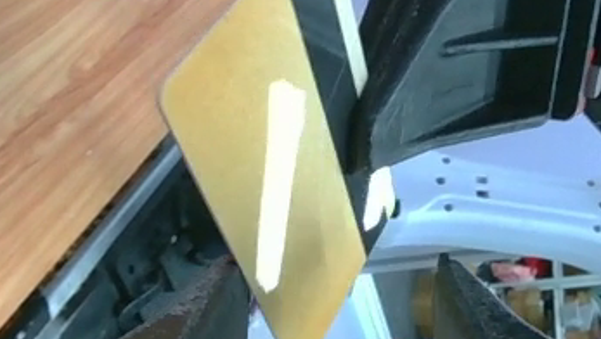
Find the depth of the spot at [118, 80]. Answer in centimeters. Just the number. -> 49.2
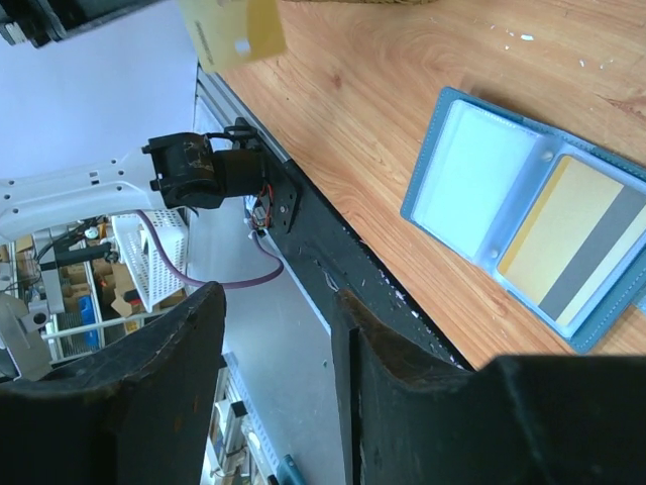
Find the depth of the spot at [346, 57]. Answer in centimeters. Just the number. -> 40.8
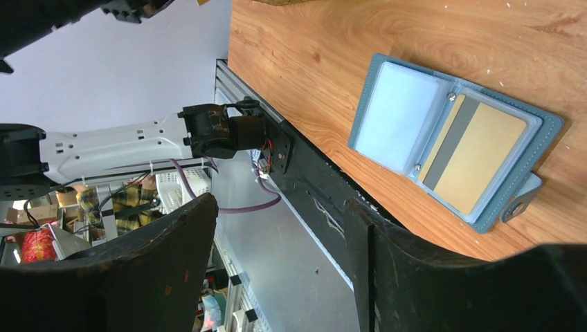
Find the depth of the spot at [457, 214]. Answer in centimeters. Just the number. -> 25.0
